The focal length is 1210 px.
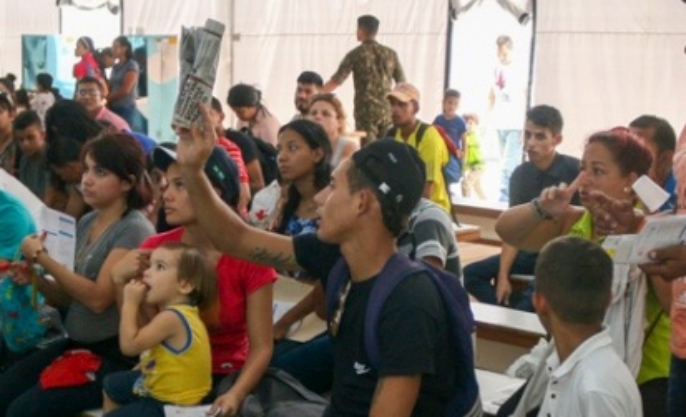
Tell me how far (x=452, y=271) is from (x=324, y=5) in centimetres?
788

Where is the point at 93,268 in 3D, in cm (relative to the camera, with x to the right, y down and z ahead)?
(-76, 18, 367)

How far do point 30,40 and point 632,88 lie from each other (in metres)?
8.09

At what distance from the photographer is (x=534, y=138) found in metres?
5.79

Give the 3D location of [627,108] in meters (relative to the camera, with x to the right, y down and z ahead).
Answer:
(2.10, -0.73, 9.23)

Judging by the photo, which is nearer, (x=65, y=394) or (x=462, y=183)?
(x=65, y=394)

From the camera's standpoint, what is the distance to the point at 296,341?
4.35 meters

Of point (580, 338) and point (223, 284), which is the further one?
point (223, 284)

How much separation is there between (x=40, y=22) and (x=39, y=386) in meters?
12.2

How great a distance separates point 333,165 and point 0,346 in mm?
2299

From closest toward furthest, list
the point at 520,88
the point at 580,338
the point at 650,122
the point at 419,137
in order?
1. the point at 580,338
2. the point at 650,122
3. the point at 419,137
4. the point at 520,88

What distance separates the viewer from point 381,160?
268cm

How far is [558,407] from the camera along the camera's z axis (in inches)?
102

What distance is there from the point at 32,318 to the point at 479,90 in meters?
6.88

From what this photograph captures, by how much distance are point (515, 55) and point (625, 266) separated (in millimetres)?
7084

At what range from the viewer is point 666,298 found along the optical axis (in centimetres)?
313

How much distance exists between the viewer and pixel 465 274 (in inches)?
246

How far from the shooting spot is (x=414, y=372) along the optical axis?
2551mm

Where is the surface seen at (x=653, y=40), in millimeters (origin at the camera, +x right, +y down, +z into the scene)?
(2228, -1195, 9026)

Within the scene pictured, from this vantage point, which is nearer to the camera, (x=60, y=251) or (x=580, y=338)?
(x=580, y=338)

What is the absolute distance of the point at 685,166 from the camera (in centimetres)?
292

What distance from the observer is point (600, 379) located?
2504mm

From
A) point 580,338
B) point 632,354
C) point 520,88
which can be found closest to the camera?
point 580,338
